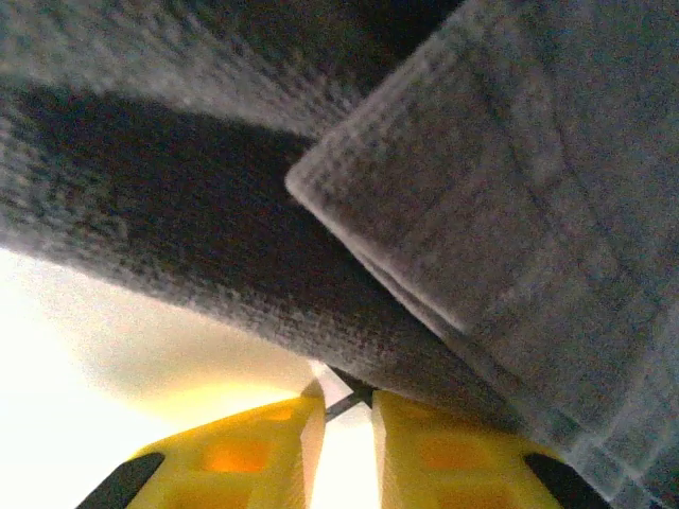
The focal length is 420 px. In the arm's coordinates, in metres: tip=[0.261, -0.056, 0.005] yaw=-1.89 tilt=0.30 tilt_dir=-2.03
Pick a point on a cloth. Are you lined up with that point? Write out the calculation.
Cloth: pixel (501, 182)
Going straight down, the gripper lands at: (343, 409)
Gap right in the picture: about 0.025 m
Gap up in the picture: about 0.052 m
Picture right, in the arm's axes = (cos(yaw), sin(yaw)) = (cos(-1.89), sin(-1.89)) = (-0.314, -0.949)
Picture up, in the arm's axes = (-sin(yaw), cos(yaw)) = (0.949, -0.314)
Move = gap right * picture right + gap up * picture up = 0.025 * (-0.314, -0.949) + 0.052 * (0.949, -0.314) = (0.041, -0.040) m
Goal = tip + move = (0.261, -0.056) + (0.041, -0.040) = (0.302, -0.096) m
Distance to move = sqrt(0.041^2 + (-0.040)^2) = 0.057 m
Lined up (within 0.02 m)? 0.057 >= 0.02, so no
